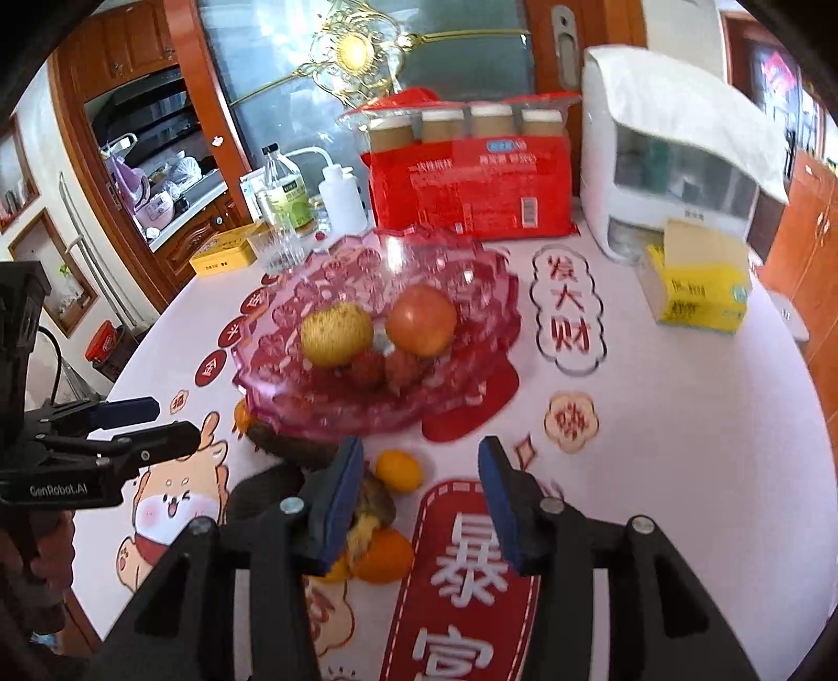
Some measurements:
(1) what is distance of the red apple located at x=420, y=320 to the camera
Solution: It's about 27.7 cm away.
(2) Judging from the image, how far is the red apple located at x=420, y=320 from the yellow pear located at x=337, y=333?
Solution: Roughly 7.7 cm.
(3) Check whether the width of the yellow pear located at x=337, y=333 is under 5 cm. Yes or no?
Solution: No
